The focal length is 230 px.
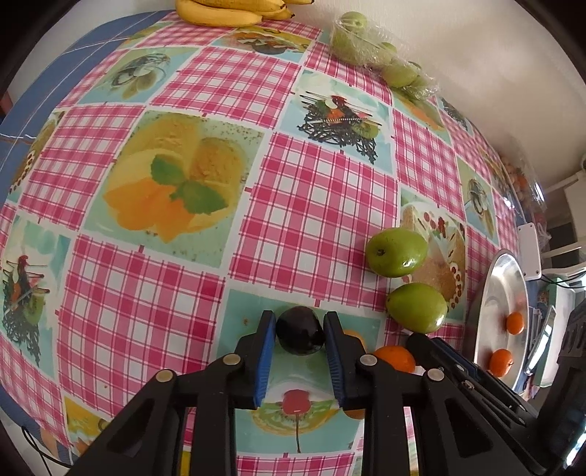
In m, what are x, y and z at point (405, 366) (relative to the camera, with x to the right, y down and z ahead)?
(0.073, 0.073, 0.127)

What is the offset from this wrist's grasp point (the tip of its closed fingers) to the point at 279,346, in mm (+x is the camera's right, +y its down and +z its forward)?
(-11, 22, 5)

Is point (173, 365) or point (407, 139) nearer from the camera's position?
point (173, 365)

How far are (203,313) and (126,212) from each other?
0.296ft

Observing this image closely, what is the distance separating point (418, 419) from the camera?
55 mm

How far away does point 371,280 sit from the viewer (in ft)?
0.542

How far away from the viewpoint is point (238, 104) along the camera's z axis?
0.160 metres

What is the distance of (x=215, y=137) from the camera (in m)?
0.149

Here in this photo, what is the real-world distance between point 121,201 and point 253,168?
0.102m

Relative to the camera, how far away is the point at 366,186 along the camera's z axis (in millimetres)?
180

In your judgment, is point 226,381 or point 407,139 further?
point 407,139

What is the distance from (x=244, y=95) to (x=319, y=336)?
207mm

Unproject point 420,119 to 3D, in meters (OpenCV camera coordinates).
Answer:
(0.174, -0.196, 0.239)

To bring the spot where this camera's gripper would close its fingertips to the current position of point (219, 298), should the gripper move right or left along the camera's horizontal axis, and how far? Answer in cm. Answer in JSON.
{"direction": "left", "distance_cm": 4.7}

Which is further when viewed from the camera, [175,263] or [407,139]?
[407,139]

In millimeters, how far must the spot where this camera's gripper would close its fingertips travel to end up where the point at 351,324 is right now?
48

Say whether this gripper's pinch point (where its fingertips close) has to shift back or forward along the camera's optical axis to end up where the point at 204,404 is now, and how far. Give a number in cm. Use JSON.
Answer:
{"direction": "back", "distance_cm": 7.9}

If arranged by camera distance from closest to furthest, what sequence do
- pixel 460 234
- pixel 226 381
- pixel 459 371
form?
pixel 226 381 → pixel 459 371 → pixel 460 234

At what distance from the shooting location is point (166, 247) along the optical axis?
126mm

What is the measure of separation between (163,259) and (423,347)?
190 mm

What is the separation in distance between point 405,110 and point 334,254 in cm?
24.3

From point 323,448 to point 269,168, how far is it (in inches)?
8.65

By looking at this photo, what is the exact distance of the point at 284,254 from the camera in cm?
14.8

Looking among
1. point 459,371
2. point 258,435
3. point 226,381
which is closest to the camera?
point 226,381

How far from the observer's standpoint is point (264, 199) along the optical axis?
15.2 centimetres

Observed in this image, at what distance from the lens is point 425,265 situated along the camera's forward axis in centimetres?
18.7

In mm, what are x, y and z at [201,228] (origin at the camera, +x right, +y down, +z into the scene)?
(-61, -19, 136)
